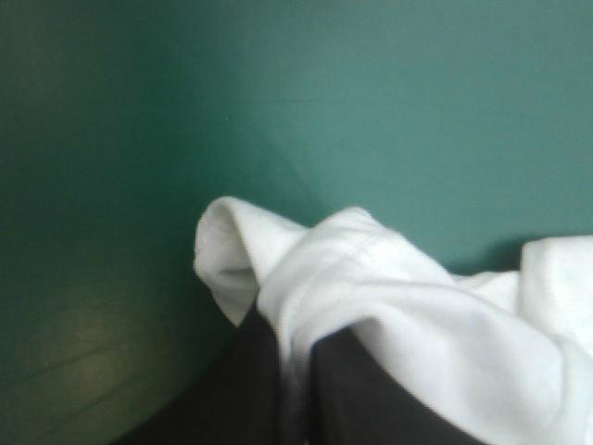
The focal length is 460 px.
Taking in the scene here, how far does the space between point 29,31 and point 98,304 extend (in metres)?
0.107

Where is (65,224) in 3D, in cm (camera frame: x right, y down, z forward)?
(-8.5, 0.9, 17.2)

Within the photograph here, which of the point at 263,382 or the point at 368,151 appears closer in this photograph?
the point at 263,382

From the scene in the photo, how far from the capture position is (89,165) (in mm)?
173

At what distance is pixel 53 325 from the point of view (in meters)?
0.171

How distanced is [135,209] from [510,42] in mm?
156

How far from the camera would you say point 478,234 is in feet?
0.569

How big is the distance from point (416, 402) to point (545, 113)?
146 mm

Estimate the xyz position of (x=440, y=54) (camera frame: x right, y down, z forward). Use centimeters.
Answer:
(5.7, -5.6, 17.7)

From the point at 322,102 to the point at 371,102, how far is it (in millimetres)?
18

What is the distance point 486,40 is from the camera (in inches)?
6.99

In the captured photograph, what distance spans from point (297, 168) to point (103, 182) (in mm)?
73

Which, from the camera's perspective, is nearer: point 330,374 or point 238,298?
point 330,374

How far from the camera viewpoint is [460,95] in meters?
0.176

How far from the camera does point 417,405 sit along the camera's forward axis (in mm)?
68

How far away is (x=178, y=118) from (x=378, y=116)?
0.251 feet

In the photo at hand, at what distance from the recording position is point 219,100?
0.176m

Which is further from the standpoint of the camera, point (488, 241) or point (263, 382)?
point (488, 241)

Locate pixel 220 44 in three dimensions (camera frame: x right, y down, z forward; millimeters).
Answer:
(-28, -60, 177)

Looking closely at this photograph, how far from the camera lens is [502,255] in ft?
0.568

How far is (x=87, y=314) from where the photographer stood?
17.2 centimetres
